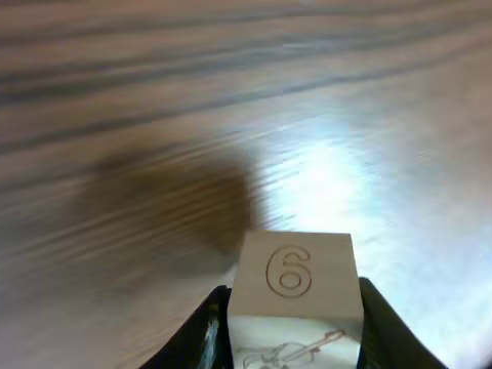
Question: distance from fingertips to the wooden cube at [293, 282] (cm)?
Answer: 2.5 centimetres

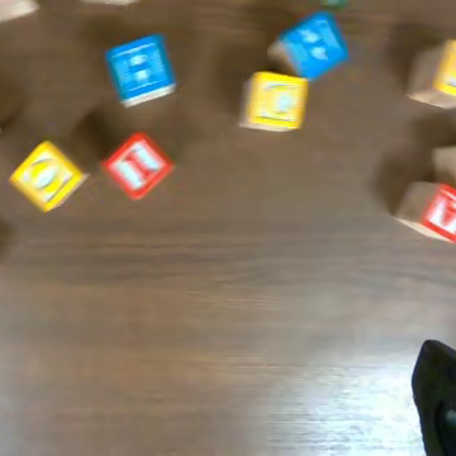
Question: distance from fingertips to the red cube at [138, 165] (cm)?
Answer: 16.8 centimetres

